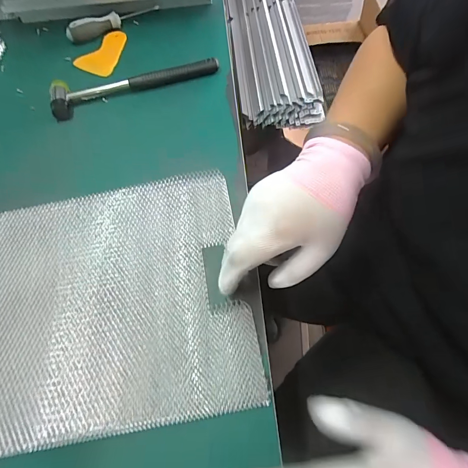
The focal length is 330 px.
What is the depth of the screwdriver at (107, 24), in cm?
55.1
